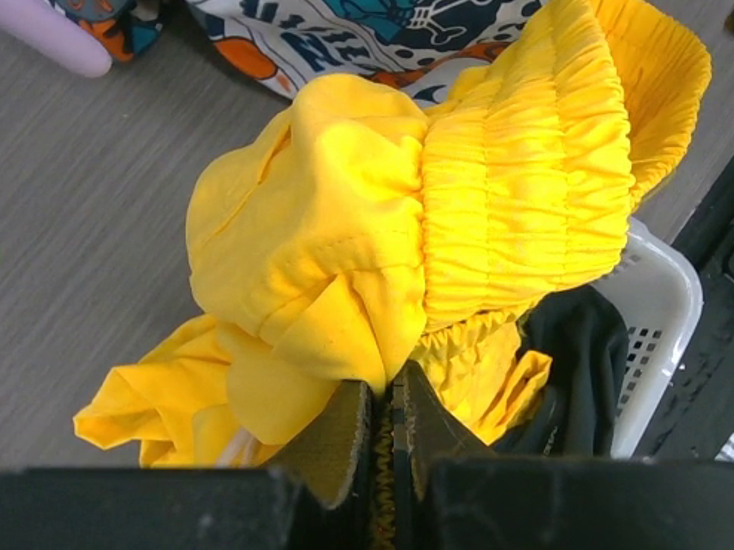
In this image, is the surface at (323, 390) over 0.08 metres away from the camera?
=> yes
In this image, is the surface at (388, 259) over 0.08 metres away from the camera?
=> yes
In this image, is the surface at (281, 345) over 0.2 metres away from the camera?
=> no
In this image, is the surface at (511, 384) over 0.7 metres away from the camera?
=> no
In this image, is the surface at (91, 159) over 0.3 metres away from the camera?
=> yes
